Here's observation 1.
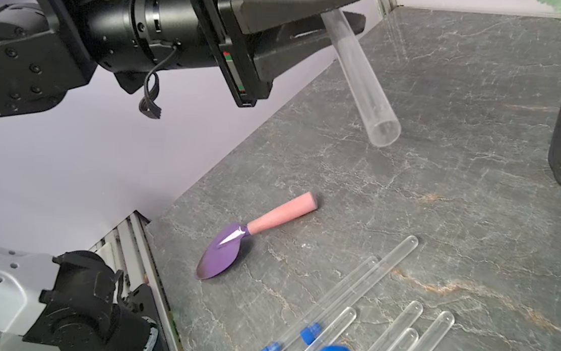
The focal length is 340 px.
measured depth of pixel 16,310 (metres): 0.348
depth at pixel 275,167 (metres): 0.597
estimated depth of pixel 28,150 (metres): 0.630
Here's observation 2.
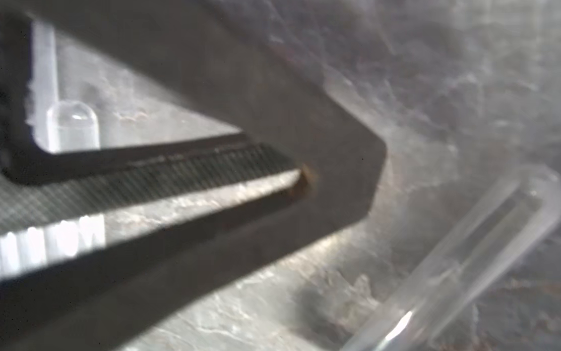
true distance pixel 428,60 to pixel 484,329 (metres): 0.064
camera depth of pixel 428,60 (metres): 0.073
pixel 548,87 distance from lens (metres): 0.063
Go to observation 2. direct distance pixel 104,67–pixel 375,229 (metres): 0.101
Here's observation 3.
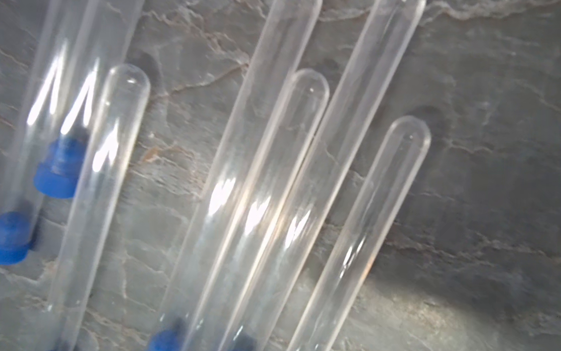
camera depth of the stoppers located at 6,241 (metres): 0.166
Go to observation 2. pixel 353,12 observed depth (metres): 0.079
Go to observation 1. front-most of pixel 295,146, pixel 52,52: pixel 52,52
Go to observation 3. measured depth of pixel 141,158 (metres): 0.147
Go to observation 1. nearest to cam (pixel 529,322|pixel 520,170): pixel 529,322
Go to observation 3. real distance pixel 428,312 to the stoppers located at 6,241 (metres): 0.180
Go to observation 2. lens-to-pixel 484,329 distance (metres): 0.078
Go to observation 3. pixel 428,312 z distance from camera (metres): 0.113
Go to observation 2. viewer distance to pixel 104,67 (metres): 0.123
